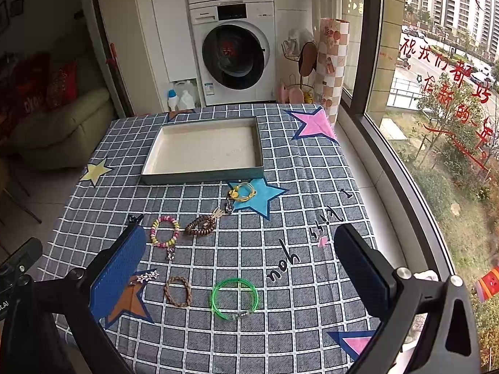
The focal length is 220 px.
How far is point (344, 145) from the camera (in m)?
1.417
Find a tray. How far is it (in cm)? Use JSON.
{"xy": [205, 174], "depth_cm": 49.0}
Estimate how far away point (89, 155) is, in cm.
128.0
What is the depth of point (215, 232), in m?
0.401
